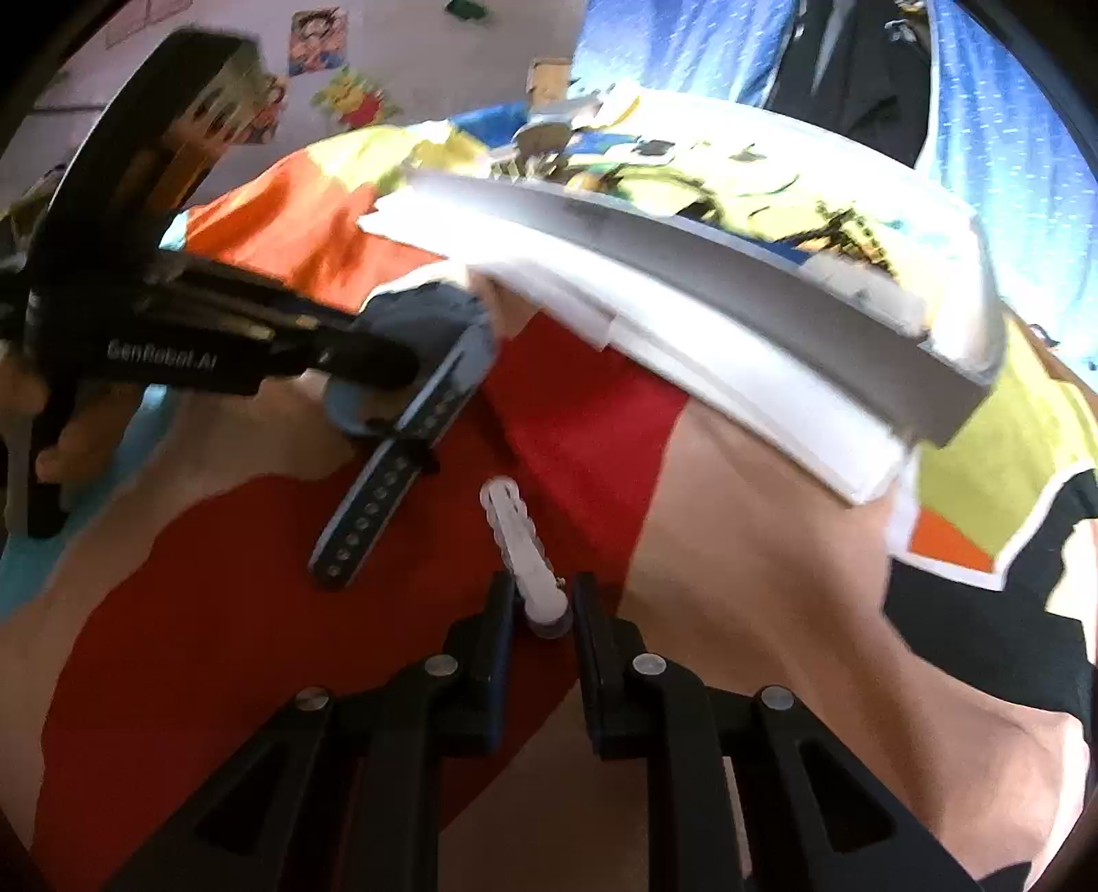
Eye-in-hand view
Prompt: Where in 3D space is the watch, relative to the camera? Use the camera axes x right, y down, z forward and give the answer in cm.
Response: (-4.9, -3.4, 14.4)

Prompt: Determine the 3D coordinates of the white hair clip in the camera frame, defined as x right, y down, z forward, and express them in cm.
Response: (-0.6, 2.1, 12.6)

